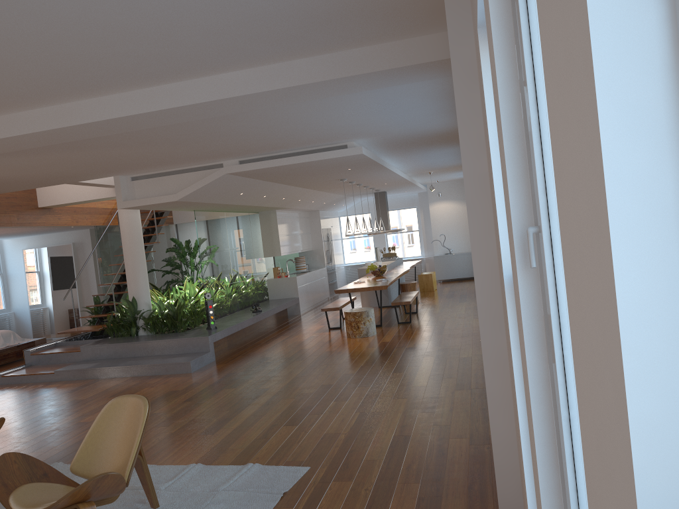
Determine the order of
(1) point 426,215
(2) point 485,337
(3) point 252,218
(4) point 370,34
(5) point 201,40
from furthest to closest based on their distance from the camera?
(1) point 426,215
(3) point 252,218
(4) point 370,34
(5) point 201,40
(2) point 485,337

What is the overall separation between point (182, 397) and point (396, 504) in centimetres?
371

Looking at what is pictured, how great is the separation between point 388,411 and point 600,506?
15.5ft

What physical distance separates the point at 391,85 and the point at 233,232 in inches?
289

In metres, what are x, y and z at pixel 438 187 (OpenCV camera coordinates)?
(2.73, -1.85, 16.17)

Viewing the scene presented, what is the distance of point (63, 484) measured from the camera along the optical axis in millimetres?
3420

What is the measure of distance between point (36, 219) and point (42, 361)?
2283mm

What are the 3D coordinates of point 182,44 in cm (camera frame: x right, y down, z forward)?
(-93, -124, 347)

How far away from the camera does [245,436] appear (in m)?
4.89

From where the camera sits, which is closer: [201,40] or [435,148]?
[201,40]

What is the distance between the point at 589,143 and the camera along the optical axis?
417 millimetres

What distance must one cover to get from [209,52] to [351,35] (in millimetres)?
896

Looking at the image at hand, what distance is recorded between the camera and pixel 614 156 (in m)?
0.38

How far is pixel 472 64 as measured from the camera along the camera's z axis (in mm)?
2964

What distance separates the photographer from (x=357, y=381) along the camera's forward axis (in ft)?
20.6

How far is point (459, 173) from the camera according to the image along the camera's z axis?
13991mm

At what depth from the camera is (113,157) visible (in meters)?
6.46

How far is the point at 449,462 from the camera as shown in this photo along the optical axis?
152 inches

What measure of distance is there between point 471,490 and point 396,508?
463 millimetres

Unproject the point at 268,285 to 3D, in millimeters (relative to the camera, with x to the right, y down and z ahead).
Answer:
(-1516, 676, 12625)

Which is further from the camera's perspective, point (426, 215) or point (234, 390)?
point (426, 215)

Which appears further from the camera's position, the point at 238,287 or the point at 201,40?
the point at 238,287

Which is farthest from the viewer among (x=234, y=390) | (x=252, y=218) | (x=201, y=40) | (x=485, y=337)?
(x=252, y=218)
